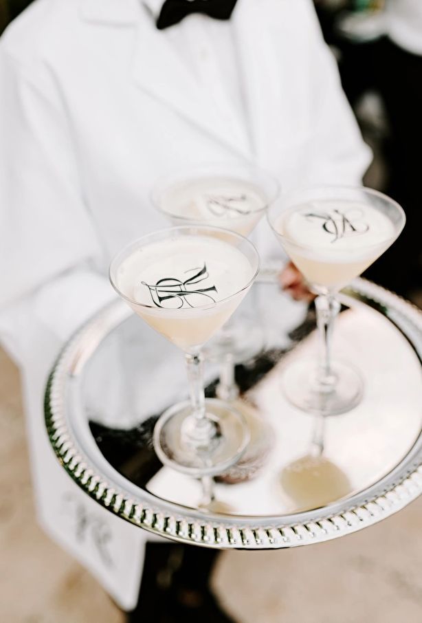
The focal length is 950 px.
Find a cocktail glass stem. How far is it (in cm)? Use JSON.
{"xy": [326, 340], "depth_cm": 78.8}
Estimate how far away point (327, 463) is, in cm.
73.9
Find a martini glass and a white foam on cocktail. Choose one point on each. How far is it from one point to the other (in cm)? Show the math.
Martini glass: at (188, 320), depth: about 64.1 cm
White foam on cocktail: at (185, 286), depth: about 65.2 cm
Difference across the image: about 2.4 cm
Depth difference = 65.2 - 64.1 = 1.1 cm
Total distance = sqrt(difference across the image^2 + depth difference^2) = sqrt(2.4^2 + 1.1^2) = 2.6 cm
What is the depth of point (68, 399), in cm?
80.1
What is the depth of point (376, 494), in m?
0.696
